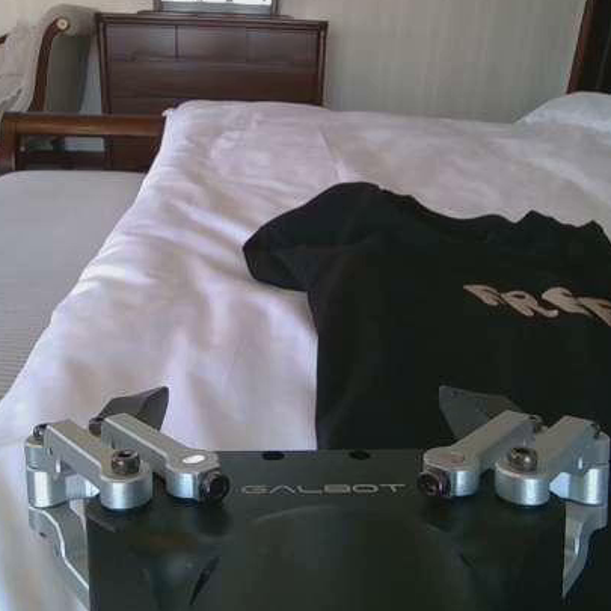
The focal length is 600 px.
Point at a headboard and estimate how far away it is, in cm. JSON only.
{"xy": [160, 59], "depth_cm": 299.6}
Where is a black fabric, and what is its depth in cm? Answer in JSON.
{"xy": [426, 299], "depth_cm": 46.5}
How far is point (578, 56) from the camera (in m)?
3.473
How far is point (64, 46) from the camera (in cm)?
286.0
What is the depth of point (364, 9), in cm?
341.1
